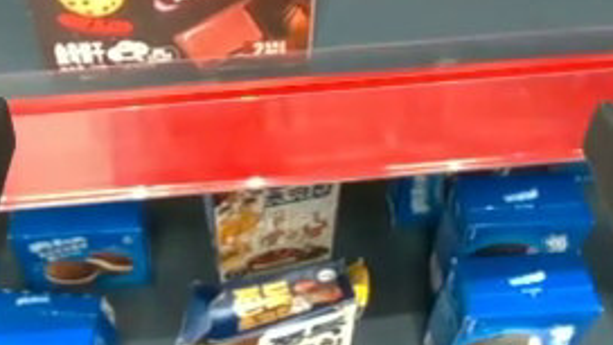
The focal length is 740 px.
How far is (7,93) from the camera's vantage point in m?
0.244

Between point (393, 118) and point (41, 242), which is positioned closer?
point (393, 118)

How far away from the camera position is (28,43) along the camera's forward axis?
25.6 cm

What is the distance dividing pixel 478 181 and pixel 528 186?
37mm

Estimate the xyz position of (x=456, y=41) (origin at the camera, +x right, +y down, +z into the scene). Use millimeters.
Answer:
(53, -47, 268)

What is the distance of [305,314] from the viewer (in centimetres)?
49.0

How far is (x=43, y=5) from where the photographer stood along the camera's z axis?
22.3 centimetres

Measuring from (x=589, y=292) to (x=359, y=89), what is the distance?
34.6cm

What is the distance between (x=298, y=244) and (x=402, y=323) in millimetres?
137

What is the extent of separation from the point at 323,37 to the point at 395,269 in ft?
1.478

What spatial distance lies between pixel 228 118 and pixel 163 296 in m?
0.429

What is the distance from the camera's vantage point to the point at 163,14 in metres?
0.233

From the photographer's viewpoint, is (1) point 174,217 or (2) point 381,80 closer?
(2) point 381,80

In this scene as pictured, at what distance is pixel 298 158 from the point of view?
0.271 meters

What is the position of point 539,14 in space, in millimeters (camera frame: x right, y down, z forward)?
(85, -58, 280)

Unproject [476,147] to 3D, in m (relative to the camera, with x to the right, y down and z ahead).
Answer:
(0.063, -0.009, 0.282)

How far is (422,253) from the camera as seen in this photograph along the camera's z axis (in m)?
0.700

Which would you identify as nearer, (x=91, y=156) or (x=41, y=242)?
(x=91, y=156)

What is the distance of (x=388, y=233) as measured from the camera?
0.709 meters

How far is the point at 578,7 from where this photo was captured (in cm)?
28.3

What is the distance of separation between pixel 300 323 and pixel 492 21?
0.274 m
